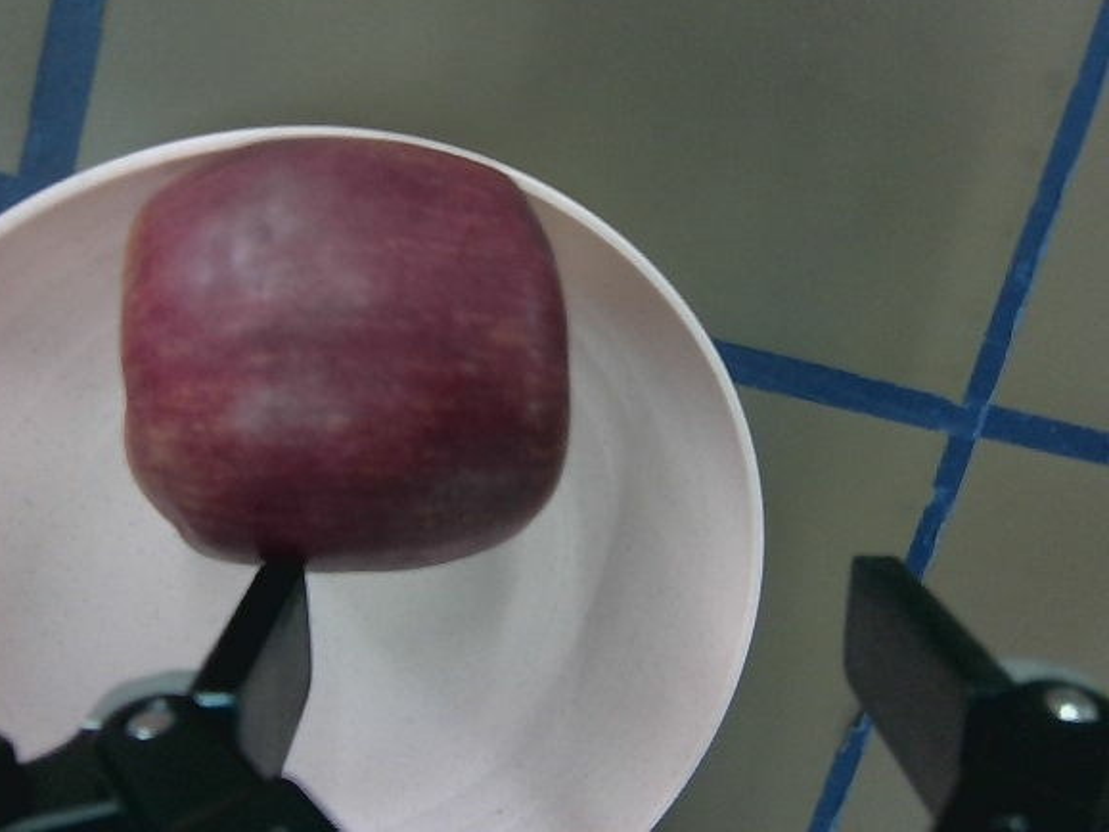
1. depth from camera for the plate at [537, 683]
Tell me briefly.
Estimated at 9.0 inches.
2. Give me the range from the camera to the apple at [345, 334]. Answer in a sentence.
Its depth is about 5.2 inches.
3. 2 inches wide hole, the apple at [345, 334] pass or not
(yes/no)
no
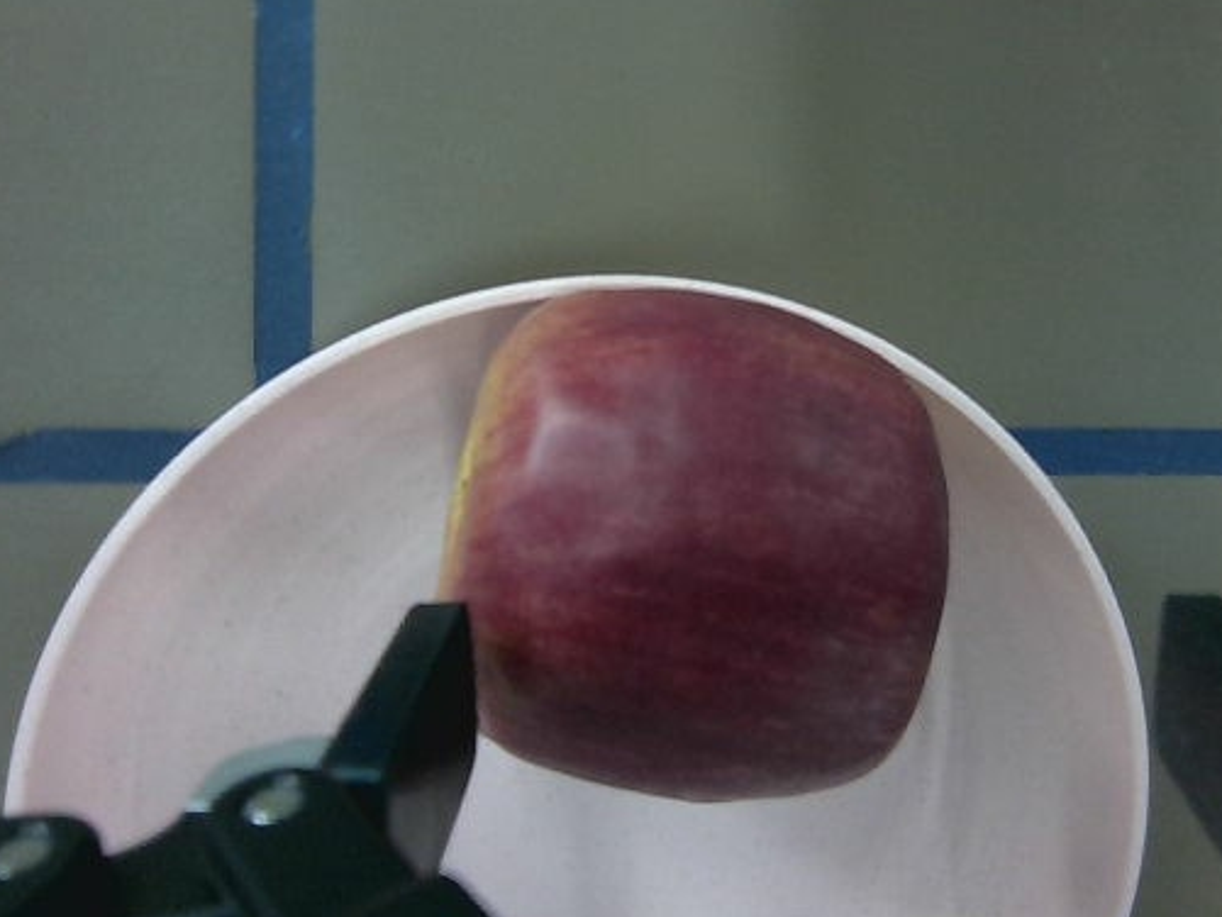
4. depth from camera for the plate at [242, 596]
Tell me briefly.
Estimated at 7.6 inches.
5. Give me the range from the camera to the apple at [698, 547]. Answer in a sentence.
Its depth is about 5.9 inches.
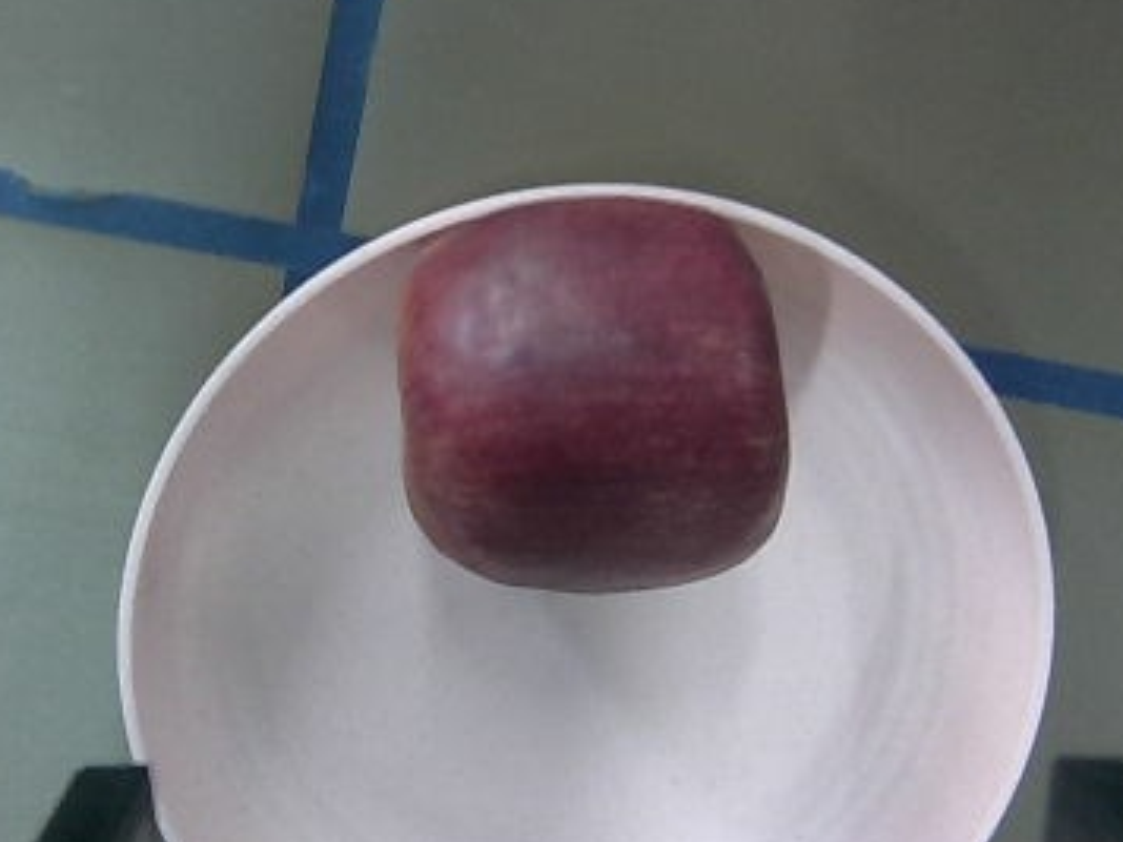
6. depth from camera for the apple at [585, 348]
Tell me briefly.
Estimated at 9.9 inches.
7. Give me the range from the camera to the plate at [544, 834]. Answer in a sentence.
Its depth is about 13.5 inches.
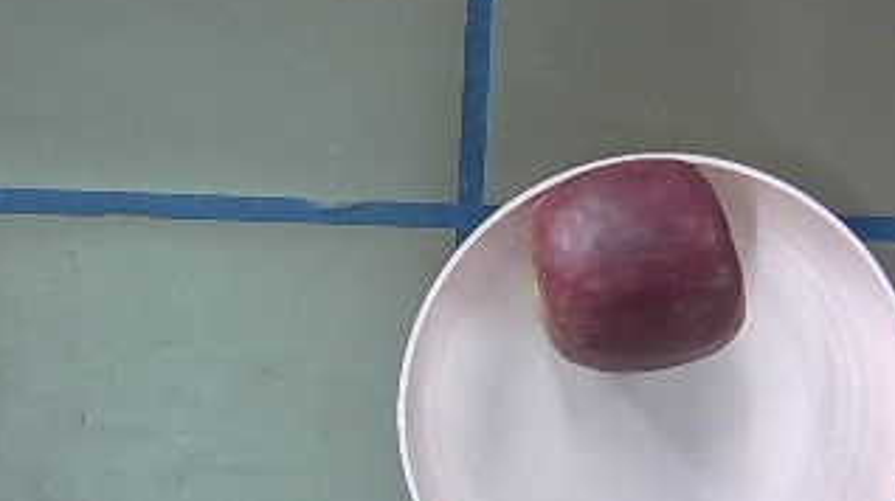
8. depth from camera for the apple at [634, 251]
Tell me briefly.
Estimated at 17.6 inches.
